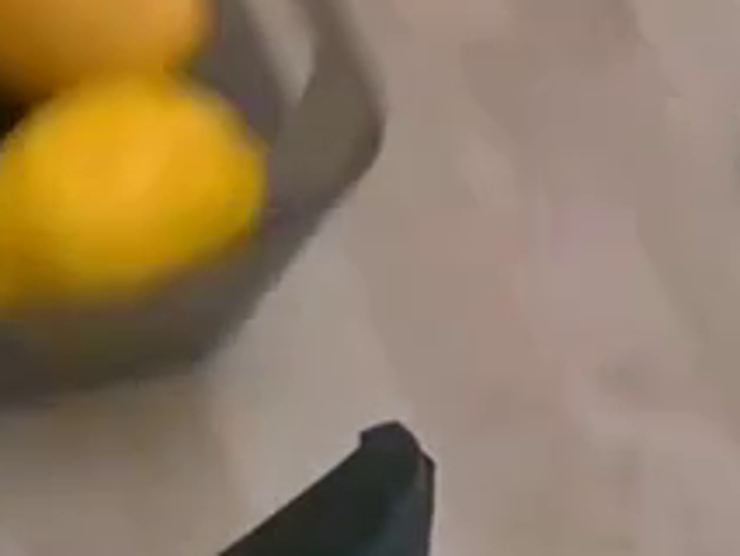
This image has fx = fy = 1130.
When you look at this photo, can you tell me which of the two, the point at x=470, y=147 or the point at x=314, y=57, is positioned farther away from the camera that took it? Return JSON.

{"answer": "point at x=470, y=147"}

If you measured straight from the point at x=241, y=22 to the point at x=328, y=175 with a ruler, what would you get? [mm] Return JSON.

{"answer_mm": 54}

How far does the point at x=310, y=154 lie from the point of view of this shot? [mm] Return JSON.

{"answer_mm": 251}

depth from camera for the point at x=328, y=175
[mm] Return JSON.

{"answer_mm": 241}

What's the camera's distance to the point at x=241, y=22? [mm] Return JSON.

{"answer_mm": 272}

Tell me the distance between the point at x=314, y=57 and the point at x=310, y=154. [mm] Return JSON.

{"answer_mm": 21}

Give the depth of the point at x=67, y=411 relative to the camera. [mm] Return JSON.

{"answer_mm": 265}

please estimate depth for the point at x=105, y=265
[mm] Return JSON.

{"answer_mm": 233}

